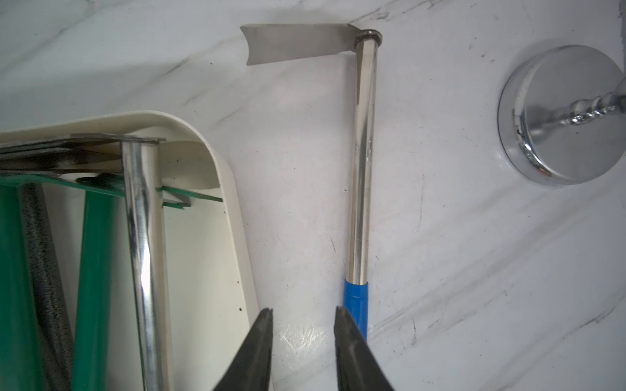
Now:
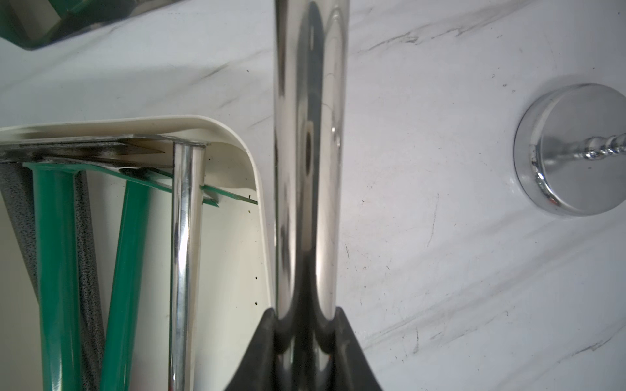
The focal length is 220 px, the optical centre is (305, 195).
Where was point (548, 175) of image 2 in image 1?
[536, 145]
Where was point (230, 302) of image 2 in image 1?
[212, 311]
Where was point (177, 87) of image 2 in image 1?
[137, 87]
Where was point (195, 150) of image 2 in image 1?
[144, 146]
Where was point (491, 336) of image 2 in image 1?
[491, 318]
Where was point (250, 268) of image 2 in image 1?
[231, 273]
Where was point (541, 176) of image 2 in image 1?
[528, 147]
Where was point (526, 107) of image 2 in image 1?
[507, 77]
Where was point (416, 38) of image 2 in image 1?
[387, 14]
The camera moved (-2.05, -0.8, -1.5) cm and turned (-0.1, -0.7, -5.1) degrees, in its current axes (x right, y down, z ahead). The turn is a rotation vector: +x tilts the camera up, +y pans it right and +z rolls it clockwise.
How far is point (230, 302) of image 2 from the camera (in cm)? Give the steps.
Same point in image 1: (212, 311)
Lens distortion: small, but non-square pixels can throw off triangulation
Estimated depth ≈ 25.1 cm
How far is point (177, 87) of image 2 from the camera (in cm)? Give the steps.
Same point in image 1: (137, 87)
Lens distortion: small, but non-square pixels can throw off triangulation
Estimated depth ≈ 25.3 cm
